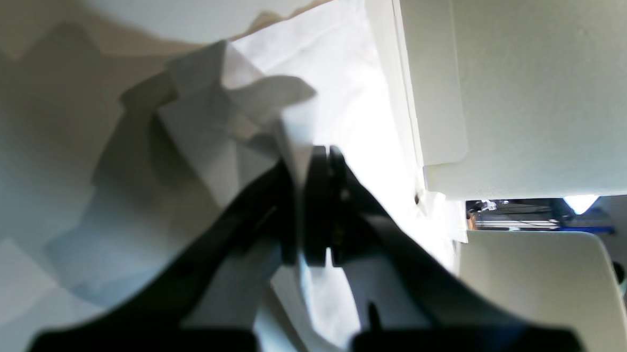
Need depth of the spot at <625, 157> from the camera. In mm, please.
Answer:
527 millimeters
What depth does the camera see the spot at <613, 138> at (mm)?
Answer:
526 millimeters
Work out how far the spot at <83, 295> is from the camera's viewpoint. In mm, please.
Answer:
130 millimeters
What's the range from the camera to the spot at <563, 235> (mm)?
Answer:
1066 millimeters
